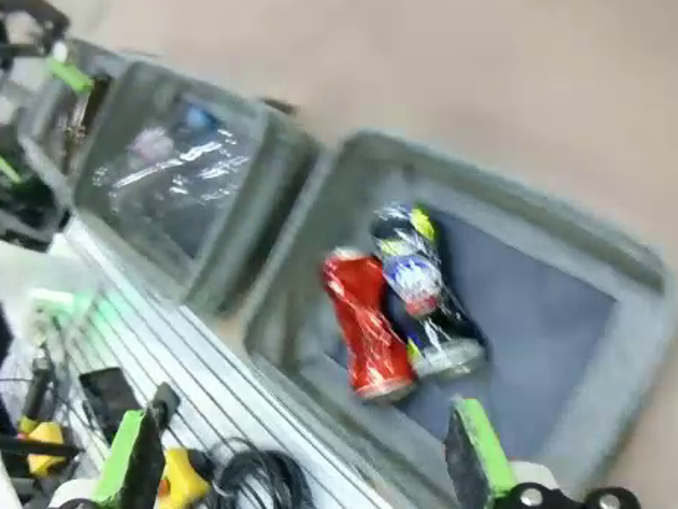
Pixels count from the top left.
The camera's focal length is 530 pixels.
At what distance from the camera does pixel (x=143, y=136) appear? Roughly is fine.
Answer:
It's roughly 0.69 meters from the lens.
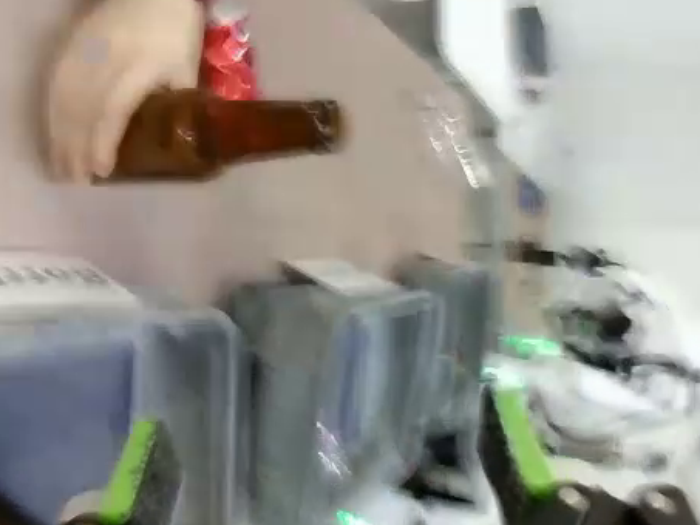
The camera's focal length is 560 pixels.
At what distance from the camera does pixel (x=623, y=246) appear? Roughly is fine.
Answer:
It's roughly 3.28 meters from the lens.
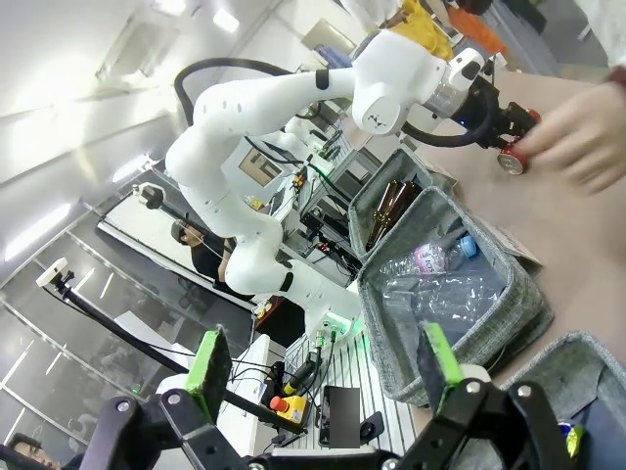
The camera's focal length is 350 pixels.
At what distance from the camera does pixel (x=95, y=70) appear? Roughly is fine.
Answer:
It's roughly 2.01 meters from the lens.
